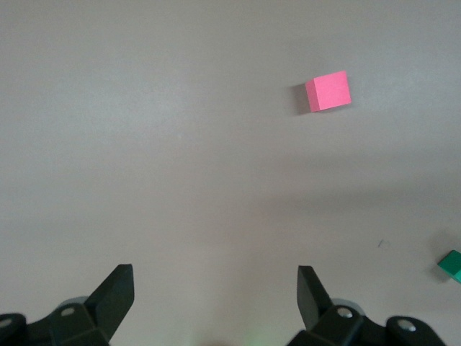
Counting pixel columns from the left edge, does the green cube at 450,263 sit in a higher-numbered column than the pink-red cube at 327,90? Yes.
If objects are stored in an array ordered by image column, with index 0 at the left, which gets the last index: the green cube at 450,263 or the pink-red cube at 327,90? The green cube.
If a gradient fades the image to black at its bottom edge, which of the pink-red cube at 327,90 or the green cube at 450,263 would be dimmed more? The green cube.
